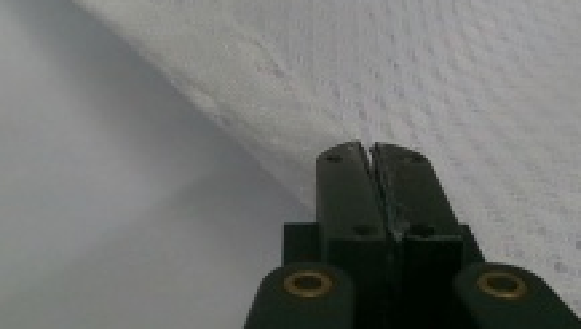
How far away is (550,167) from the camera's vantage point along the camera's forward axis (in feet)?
0.411

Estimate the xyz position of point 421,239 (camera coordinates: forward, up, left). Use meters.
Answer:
(0.078, -0.010, -0.018)

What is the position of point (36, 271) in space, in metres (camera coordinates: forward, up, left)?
(0.119, -0.022, 0.052)

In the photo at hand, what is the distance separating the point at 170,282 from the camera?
0.397 ft

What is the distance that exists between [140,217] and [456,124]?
74 millimetres

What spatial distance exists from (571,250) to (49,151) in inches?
4.47

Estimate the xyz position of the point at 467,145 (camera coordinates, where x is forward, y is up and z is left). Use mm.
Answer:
(129, 4, -40)

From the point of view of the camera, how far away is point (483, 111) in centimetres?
13.6

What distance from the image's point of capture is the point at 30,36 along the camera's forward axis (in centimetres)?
14.1

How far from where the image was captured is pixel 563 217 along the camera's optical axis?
0.386 ft

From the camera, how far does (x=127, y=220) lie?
0.413 feet

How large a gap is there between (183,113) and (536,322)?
8.6cm

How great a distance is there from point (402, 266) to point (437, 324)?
0.033 ft

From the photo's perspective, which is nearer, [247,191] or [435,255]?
[435,255]

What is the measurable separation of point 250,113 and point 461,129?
49 mm

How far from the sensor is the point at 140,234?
0.125 meters

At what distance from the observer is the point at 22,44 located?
0.144 metres

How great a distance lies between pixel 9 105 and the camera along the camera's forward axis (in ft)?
0.449

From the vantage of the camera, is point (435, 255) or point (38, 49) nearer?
point (435, 255)

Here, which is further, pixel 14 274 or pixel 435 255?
pixel 14 274
